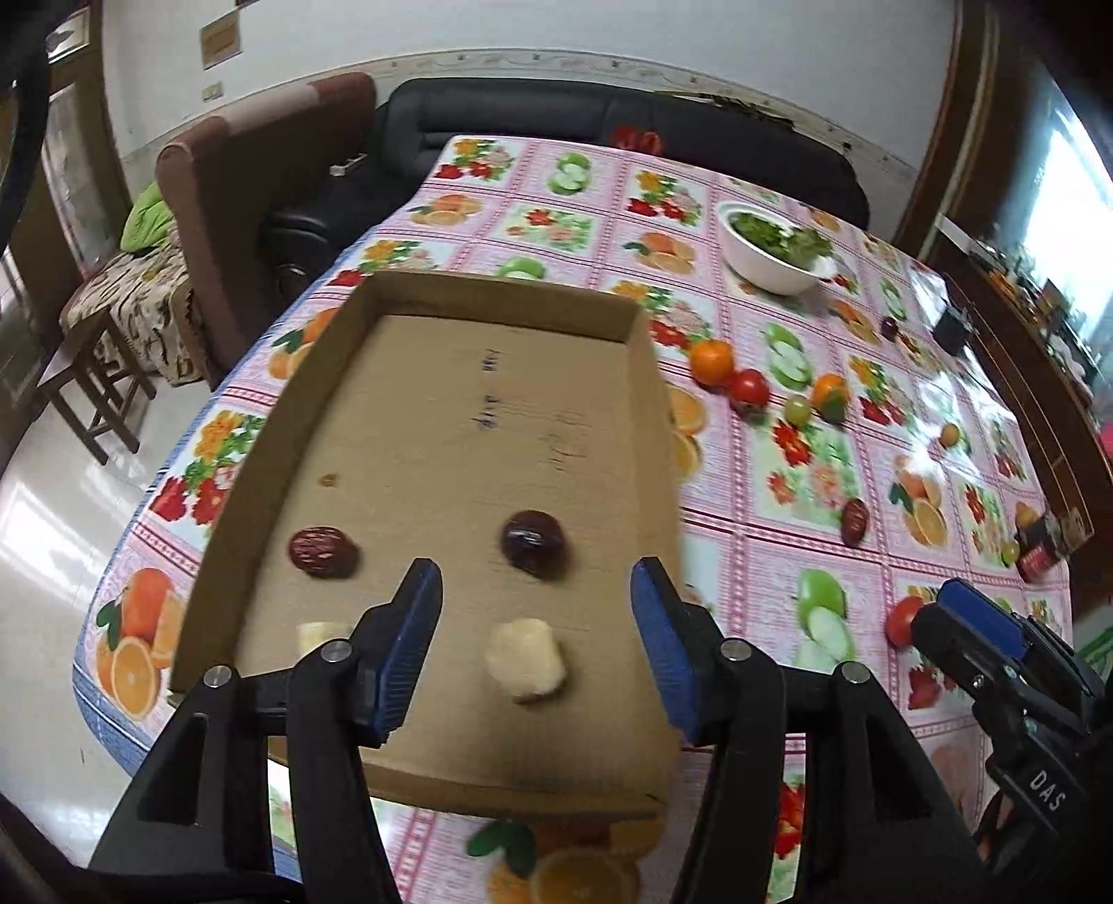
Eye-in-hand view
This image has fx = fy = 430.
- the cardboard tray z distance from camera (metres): 0.295
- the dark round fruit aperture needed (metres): 0.030
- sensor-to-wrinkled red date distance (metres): 0.177
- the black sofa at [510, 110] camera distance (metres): 1.111
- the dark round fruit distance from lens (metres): 0.183
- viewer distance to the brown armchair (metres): 0.788
